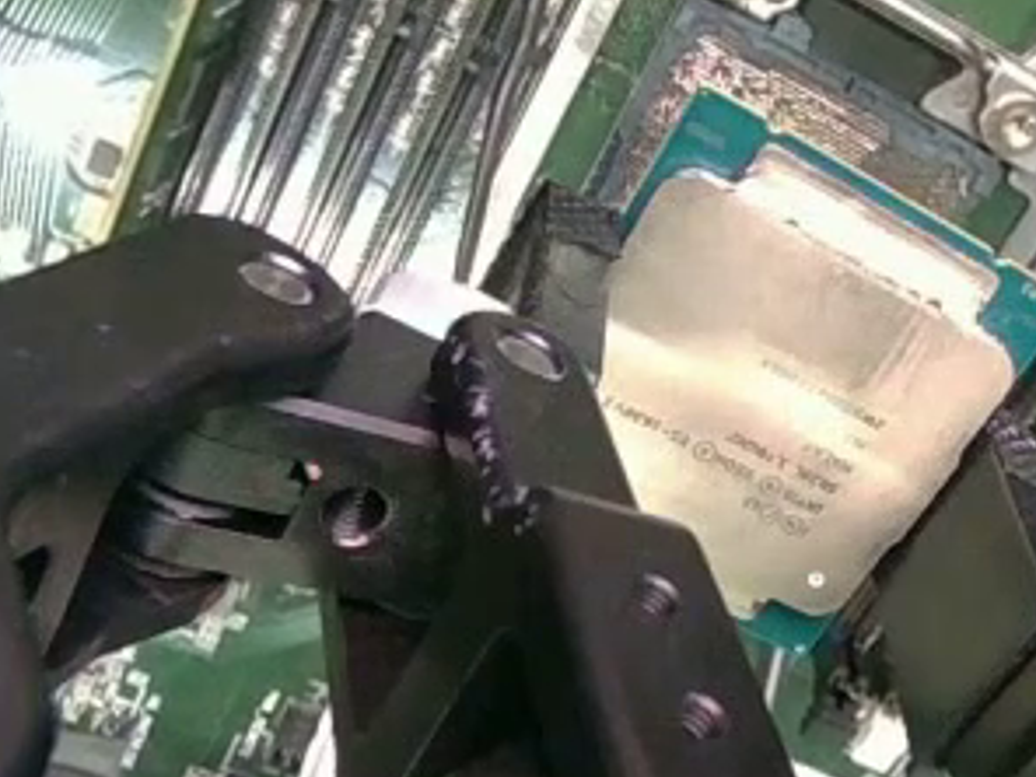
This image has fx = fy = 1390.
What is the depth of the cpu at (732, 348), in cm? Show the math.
Actual size ~ 4.3 cm
Edges: (609, 271), (943, 482)
Size in pixels = sqrt((943 - 609)**2 + (482 - 271)**2) = 395 px
Distance from the camera = focal length * actual size / size in pixels = 1390 * 4.3 / 395 = 15.1 cm
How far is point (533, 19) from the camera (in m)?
0.192
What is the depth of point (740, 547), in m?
0.155
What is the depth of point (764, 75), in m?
0.192
